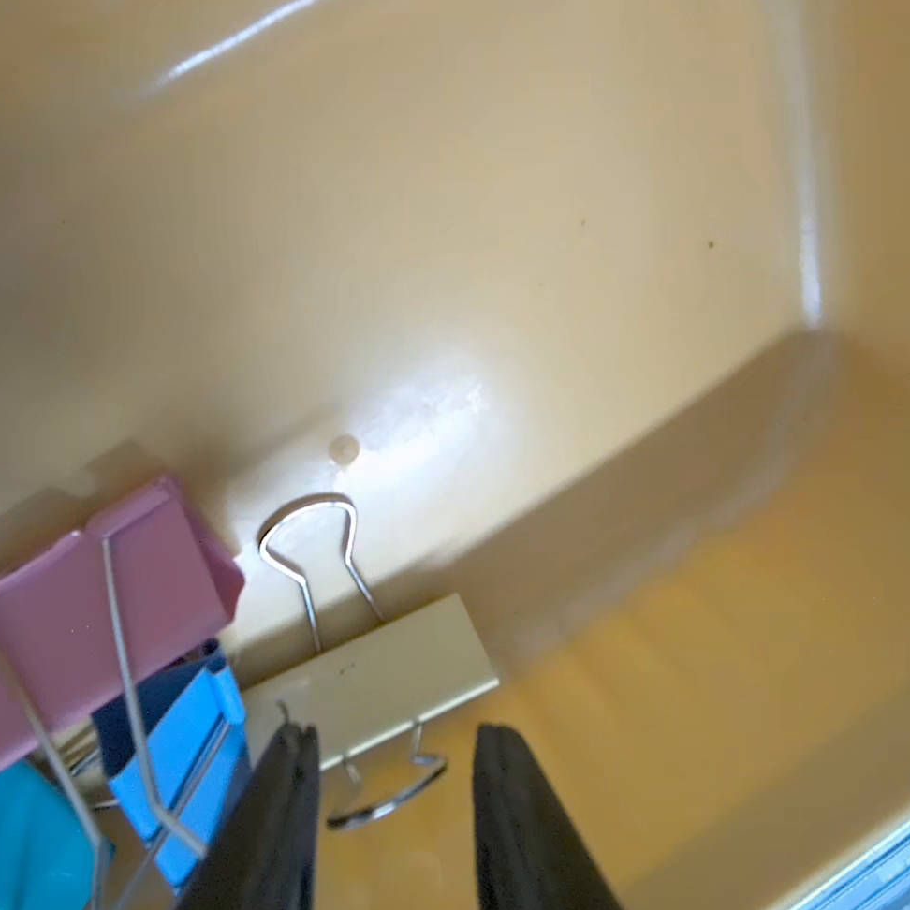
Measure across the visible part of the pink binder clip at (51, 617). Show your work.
True size ≈ 2.5 cm
Endpoints: (20, 567), (105, 703)
Size in the image = √((105 - 20)² + (703 - 567)²) = 160 px
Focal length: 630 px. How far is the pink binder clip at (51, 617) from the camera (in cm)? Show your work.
Depth = focal length × true size / size in the image = 630 × 2.5 / 160 = 9.8 cm
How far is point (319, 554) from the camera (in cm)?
12.9
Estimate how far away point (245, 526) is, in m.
0.12
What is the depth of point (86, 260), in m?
0.10
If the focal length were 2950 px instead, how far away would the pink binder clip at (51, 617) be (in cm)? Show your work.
Depth = focal length × true size / size in the image = 2950 × 2.5 / 160 = 46.1 cm
